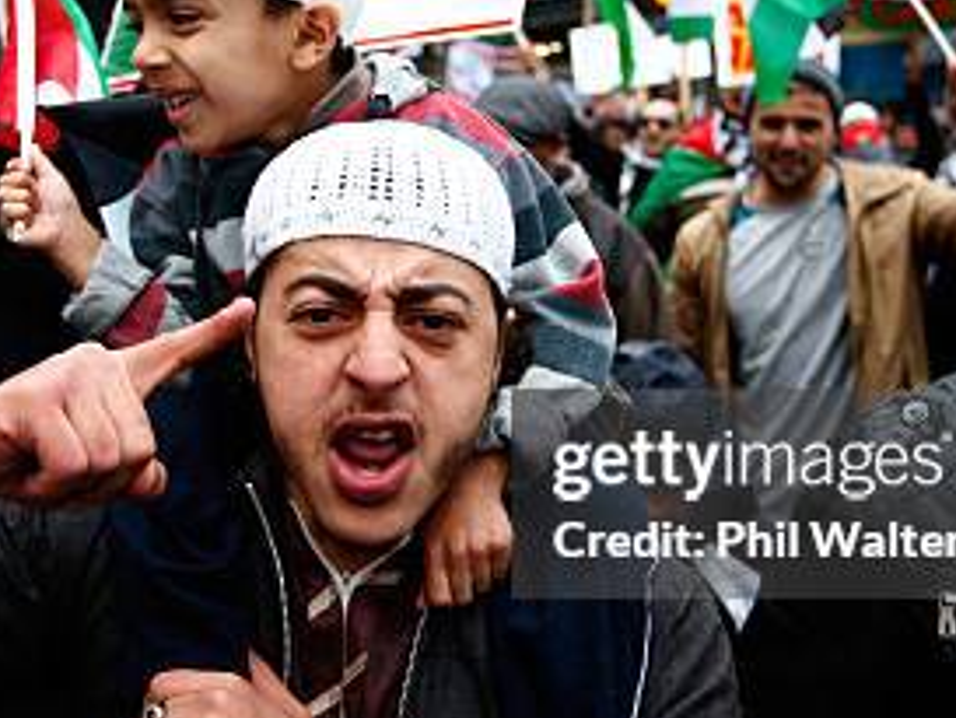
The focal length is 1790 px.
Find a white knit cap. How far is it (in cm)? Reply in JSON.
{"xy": [383, 194], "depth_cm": 123.9}
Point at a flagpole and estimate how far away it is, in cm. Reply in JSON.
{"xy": [22, 43], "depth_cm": 171.3}
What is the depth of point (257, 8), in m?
1.76
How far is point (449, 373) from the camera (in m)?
1.23
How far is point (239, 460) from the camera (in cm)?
125.3
